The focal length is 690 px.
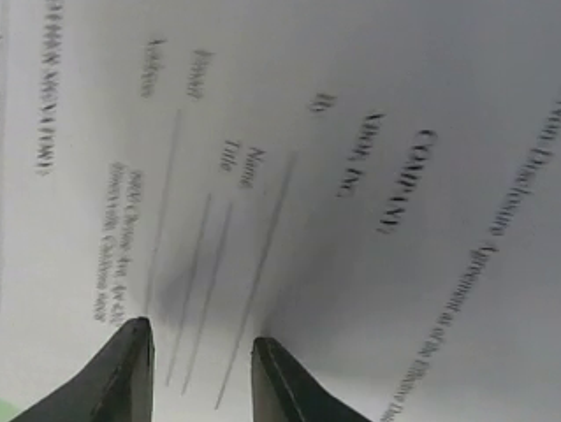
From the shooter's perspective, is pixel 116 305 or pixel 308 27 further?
pixel 116 305

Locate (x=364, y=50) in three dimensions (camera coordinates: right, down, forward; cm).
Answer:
(1.3, -2.6, 11.6)

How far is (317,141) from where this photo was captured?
12.5 centimetres

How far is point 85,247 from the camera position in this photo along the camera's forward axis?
0.495 ft

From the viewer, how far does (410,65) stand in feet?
0.377

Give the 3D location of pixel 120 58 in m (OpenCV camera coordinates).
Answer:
(-0.030, -0.028, 0.127)

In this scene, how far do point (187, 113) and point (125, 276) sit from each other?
0.044 meters

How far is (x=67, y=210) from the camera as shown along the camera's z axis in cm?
14.7

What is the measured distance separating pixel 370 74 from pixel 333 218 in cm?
2.8

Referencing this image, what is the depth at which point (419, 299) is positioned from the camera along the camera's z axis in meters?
0.135

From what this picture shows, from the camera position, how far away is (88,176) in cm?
14.2

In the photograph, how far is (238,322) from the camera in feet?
0.490

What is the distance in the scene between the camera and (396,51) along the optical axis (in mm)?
114

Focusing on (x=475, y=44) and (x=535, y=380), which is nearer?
(x=475, y=44)

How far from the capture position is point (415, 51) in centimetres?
11.4

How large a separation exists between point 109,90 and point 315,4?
4.3 cm

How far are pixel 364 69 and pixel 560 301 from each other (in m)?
0.054

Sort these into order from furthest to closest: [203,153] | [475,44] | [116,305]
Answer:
[116,305]
[203,153]
[475,44]

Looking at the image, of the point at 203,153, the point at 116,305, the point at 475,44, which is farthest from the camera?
the point at 116,305

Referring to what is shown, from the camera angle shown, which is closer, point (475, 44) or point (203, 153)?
point (475, 44)

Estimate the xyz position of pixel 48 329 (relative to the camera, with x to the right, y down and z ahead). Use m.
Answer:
(-0.058, 0.030, 0.167)

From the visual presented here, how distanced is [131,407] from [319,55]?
0.231ft
